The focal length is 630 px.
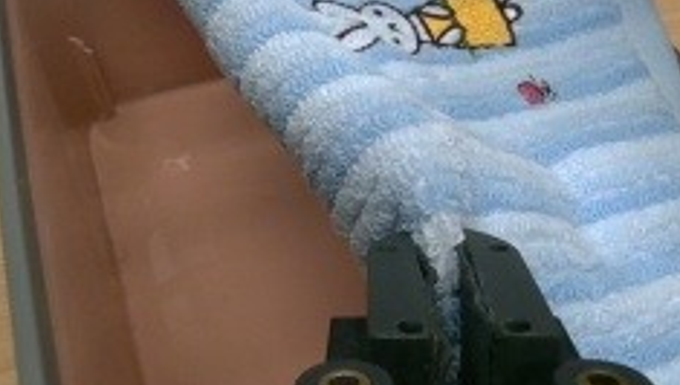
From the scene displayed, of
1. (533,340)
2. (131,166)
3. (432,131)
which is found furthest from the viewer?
(131,166)

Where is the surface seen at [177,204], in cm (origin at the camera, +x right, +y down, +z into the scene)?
(-6.5, 0.5, 25.7)

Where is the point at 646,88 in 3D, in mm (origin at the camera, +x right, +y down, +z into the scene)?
(85, -29, 173)

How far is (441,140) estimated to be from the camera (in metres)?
0.125

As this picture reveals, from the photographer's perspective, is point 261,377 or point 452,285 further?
point 261,377

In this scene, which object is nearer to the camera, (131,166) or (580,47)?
(580,47)

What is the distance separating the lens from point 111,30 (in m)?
0.274

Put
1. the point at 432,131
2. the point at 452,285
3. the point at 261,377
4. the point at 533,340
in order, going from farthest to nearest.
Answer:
the point at 261,377, the point at 432,131, the point at 452,285, the point at 533,340

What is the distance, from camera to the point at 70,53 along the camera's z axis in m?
0.264

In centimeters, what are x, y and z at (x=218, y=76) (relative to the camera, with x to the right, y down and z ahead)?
(-5.7, -5.4, 30.6)

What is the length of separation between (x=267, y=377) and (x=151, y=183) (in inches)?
3.94

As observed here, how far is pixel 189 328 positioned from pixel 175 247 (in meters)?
0.036

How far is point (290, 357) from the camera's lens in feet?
0.704

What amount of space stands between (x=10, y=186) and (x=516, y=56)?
134 millimetres

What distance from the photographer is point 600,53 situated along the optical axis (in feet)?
0.586

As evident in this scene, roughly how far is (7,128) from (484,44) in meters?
0.128

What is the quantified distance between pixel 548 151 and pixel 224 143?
0.520 feet

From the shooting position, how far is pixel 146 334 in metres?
0.219

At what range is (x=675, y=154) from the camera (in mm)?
162

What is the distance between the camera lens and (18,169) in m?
0.155

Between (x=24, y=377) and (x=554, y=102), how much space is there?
0.142 metres

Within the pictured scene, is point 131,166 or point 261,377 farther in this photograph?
point 131,166

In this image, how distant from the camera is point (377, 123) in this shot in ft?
0.399
